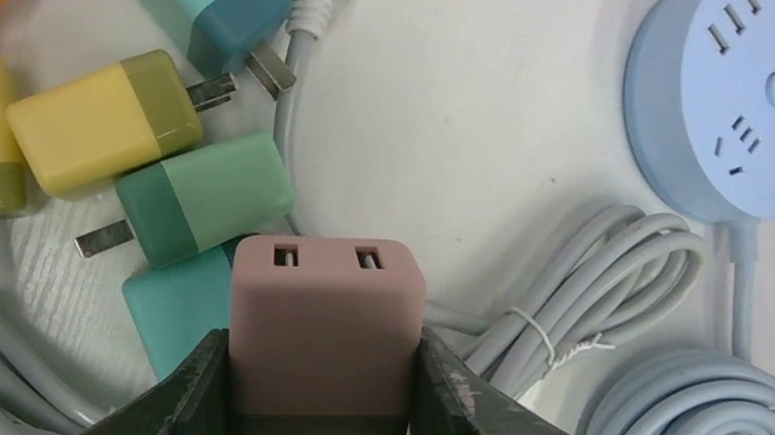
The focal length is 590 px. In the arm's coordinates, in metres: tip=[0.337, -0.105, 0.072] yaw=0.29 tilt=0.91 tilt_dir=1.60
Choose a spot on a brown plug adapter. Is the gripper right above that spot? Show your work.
Brown plug adapter: at (328, 328)
Where the gripper would land: (325, 341)
Offset right in the image: about -0.008 m
Offset up in the image: about 0.007 m
Image right, in the arm's axes = (cos(yaw), sin(yaw)) = (cos(0.29), sin(0.29)) = (0.958, 0.286)
Image up, in the arm's axes = (-sin(yaw), cos(yaw)) = (-0.286, 0.958)
Move = offset right * image right + offset up * image up = -0.008 * (0.958, 0.286) + 0.007 * (-0.286, 0.958) = (-0.010, 0.004) m
New position = tip + move = (0.337, -0.105) + (-0.010, 0.004) = (0.327, -0.101) m
Distance to move = sqrt((-0.010)^2 + 0.004^2) = 0.011 m
Lined up (within 0.02 m)? 0.011 < 0.02, so yes
